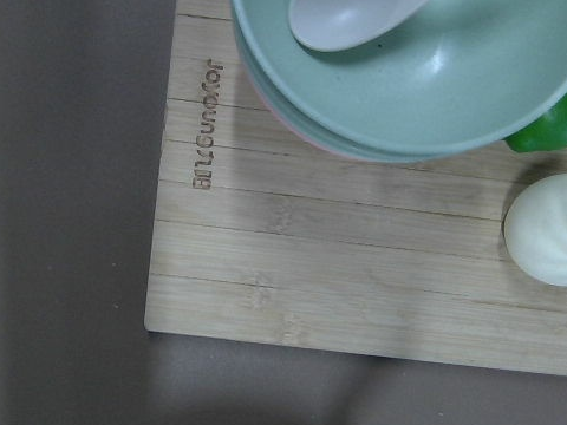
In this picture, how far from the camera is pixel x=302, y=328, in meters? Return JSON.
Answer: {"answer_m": 0.312}
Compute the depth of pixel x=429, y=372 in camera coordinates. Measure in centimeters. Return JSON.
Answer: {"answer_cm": 33.3}
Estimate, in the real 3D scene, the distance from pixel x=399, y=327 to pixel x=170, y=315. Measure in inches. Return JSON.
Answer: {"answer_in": 5.1}
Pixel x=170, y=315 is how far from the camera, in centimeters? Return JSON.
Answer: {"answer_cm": 30.7}
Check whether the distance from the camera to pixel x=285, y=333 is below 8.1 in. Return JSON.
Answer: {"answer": false}
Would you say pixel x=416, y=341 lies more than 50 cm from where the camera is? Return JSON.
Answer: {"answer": false}
